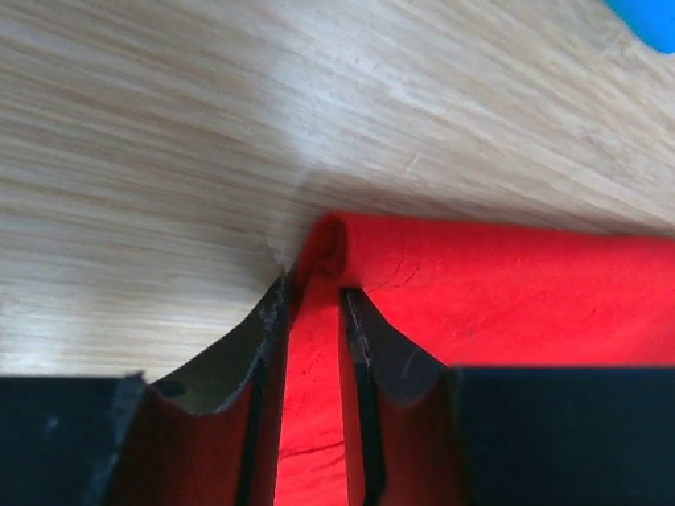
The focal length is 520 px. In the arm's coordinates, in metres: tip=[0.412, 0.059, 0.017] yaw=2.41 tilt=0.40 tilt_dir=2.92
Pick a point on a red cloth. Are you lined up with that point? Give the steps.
Red cloth: pixel (482, 293)
Spot straight below the gripper: (315, 286)
Gap right in the image ~ 0.062 m
Gap up in the image ~ -0.026 m
Image right, in the arm's axes = (cos(yaw), sin(yaw)) = (cos(2.41), sin(2.41)) = (-0.744, 0.668)
Image up, in the arm's axes = (-sin(yaw), cos(yaw)) = (-0.668, -0.744)
Move = gap right * image right + gap up * image up = 0.062 * (-0.744, 0.668) + (-0.026) * (-0.668, -0.744) = (-0.029, 0.061) m
Target = tip + move = (0.412, 0.059) + (-0.029, 0.061) = (0.383, 0.120) m
Distance to move = sqrt((-0.029)**2 + 0.061**2) = 0.068 m
Lined up (within 0.02 m)? 0.068 >= 0.02, so no
